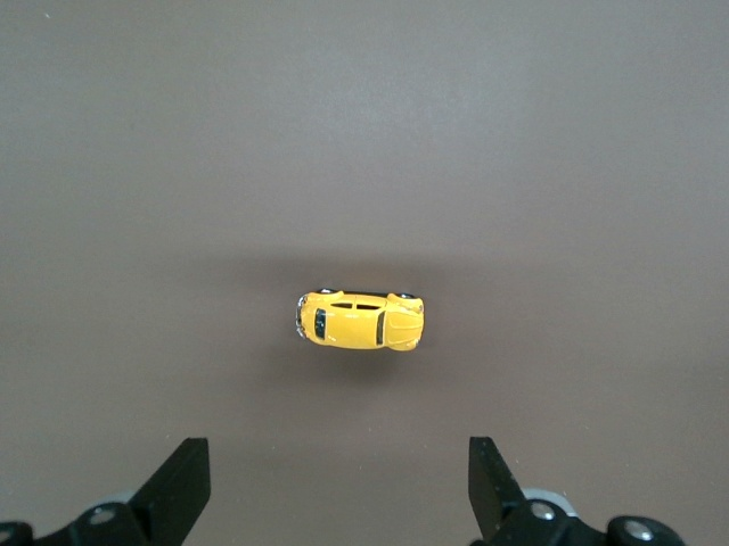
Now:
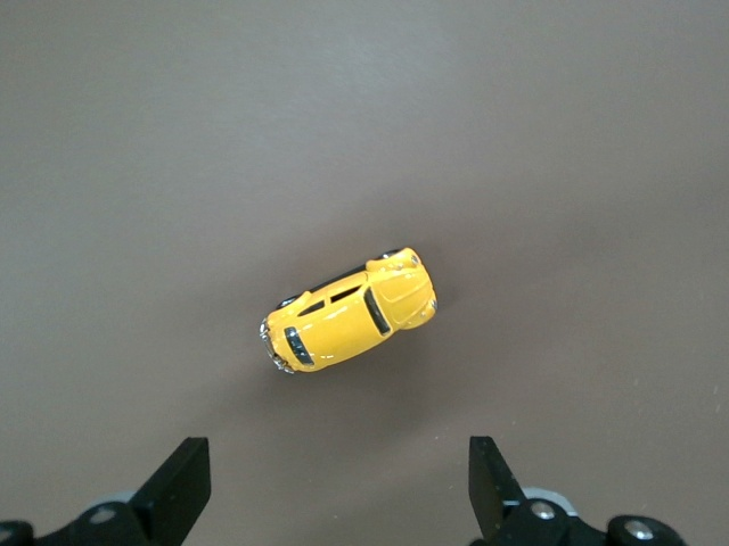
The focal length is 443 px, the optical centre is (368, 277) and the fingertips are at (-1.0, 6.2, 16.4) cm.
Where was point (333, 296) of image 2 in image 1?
[359, 304]
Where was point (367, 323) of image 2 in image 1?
[371, 332]
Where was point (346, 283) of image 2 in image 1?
[371, 300]
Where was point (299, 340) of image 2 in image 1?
[323, 320]
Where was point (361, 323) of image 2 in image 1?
[367, 330]
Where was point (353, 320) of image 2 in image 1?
[363, 326]
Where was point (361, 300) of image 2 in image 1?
[375, 317]
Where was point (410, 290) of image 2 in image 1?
[407, 326]
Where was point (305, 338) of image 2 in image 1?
[328, 321]
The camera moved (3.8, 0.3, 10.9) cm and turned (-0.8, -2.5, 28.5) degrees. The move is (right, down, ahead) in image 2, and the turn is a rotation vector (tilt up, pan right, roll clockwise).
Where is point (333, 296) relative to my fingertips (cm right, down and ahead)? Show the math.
In image 1: (359, 304)
Lens distortion: small
Corrected for the turn = (359, 304) rotated by (0.8, 2.5, -28.5) degrees = (390, 294)
Shift in x = 390 - 333 = 57 px
Pixels from centre = 390 - 368 = 22 px
Depth = (focal length * move right - pixels from centre * move ahead) / shift = (443 * 3.8 - 22 * 10.9) / 57 = (1683.4 - 239.8) / 57 = 1443.6 / 57 = 25.3 cm
Right of the camera = (x - centre x) * depth / focal length = (333 - 368) * 25.3 / 443 = -2.0 cm
Down from the camera = (y - centre y) * depth / focal length = (296 - 277) * 25.3 / 443 = 1.1 cm
From the fingertips = (right, down, depth) - fingertips = (-2.0, 1.1, 25.3) - (-1.0, 6.2, 16.4) = (-1.0, -5.1, 8.9) cm
Would closing now pinch that exact spot? no
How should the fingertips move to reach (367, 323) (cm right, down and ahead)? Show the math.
In image 1: (371, 332)
Lens distortion: small
Corrected for the turn = (371, 332) rotated by (0.8, 2.5, -28.5) degrees = (414, 313)
Shift in x = 414 - 367 = 47 px
Pixels from centre = 414 - 368 = 46 px
Depth = (focal length * move right - pixels from centre * move ahead) / shift = (443 * 3.8 - 46 * 10.9) / 47 = (1683.4 - 501.4) / 47 = 1182 / 47 = 25.1 cm
Right of the camera = (x - centre x) * depth / focal length = (367 - 368) * 25.1 / 443 = -0.1 cm
Down from the camera = (y - centre y) * depth / focal length = (323 - 277) * 25.1 / 443 = 2.6 cm
From the fingertips = (right, down, depth) - fingertips = (-0.1, 2.6, 25.1) - (-1.0, 6.2, 16.4) = (0.9, -3.6, 8.7) cm
Would closing now pinch that exact spot? no
